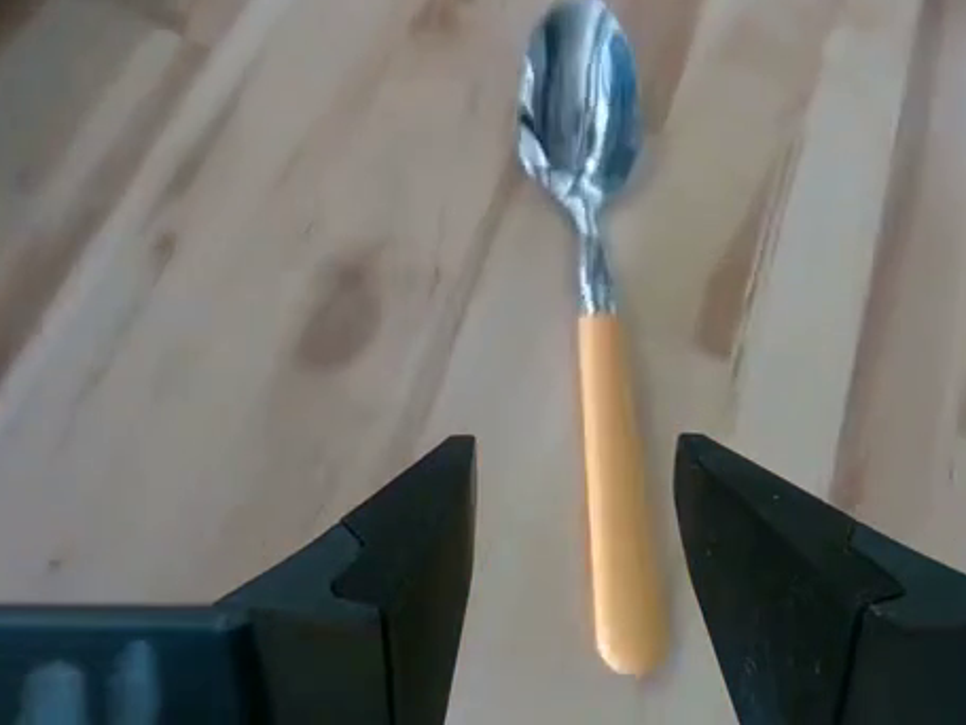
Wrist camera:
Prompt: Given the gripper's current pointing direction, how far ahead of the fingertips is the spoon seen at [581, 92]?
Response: Only counting the approach direction, the spoon seen at [581, 92] is forward of the fingertip plane by 12.4 cm.

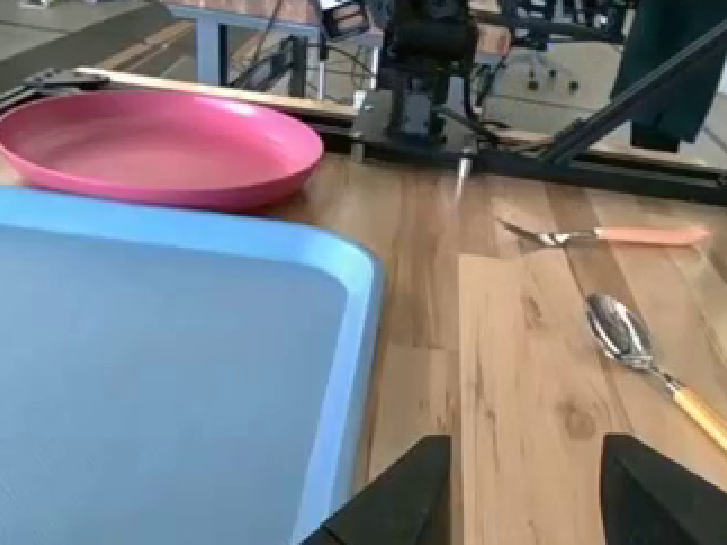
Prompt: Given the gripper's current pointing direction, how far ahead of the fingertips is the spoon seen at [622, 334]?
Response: Only counting the approach direction, the spoon seen at [622, 334] is forward of the fingertip plane by 34.7 cm.

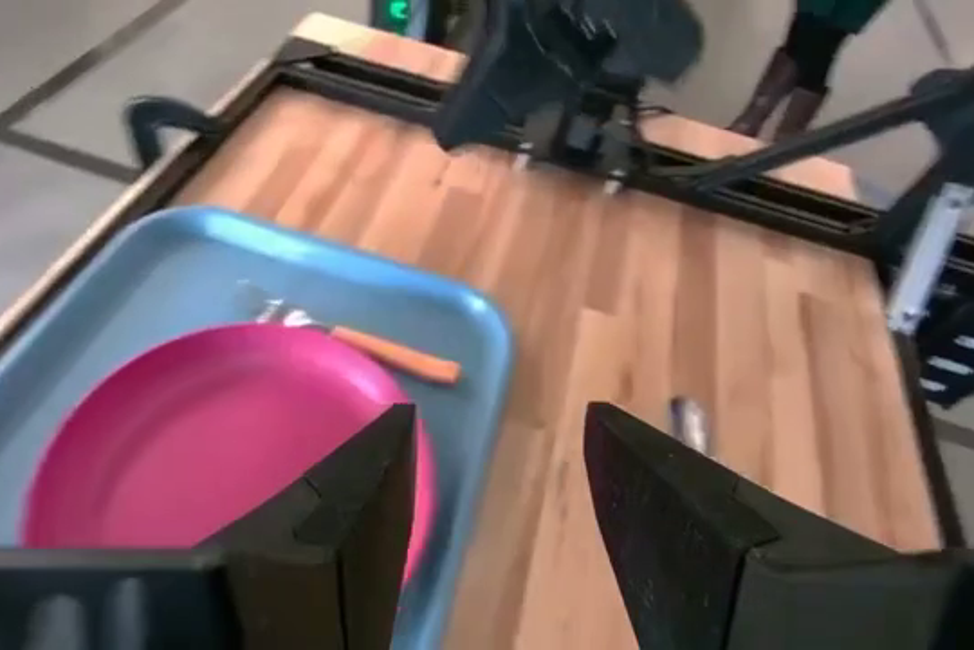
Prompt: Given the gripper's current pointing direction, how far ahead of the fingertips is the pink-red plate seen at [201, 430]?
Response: Only counting the approach direction, the pink-red plate seen at [201, 430] is forward of the fingertip plane by 27.6 cm.

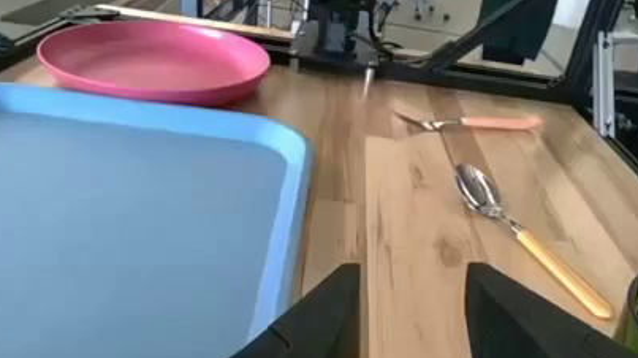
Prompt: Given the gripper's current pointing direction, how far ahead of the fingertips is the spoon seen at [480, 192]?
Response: Only counting the approach direction, the spoon seen at [480, 192] is forward of the fingertip plane by 34.7 cm.

